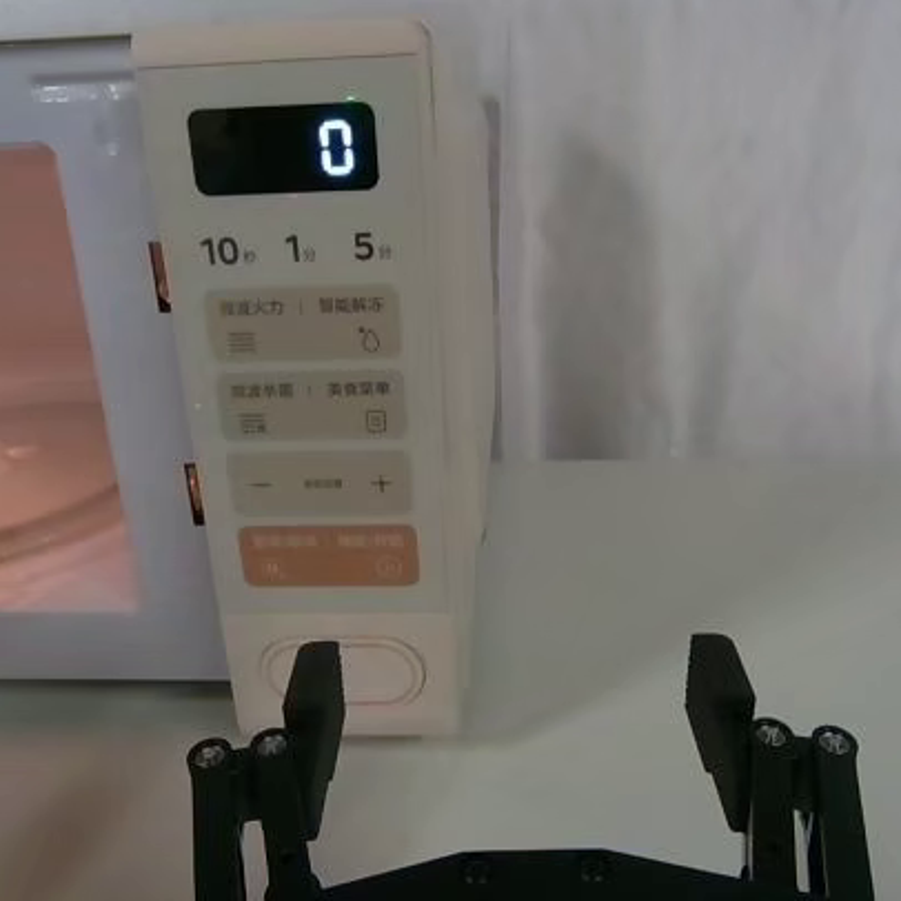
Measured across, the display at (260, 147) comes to 2.3 cm.
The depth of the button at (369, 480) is 27.9 cm.
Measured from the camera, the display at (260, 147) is 24.4 cm away.
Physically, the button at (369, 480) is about 5.7 cm in length.
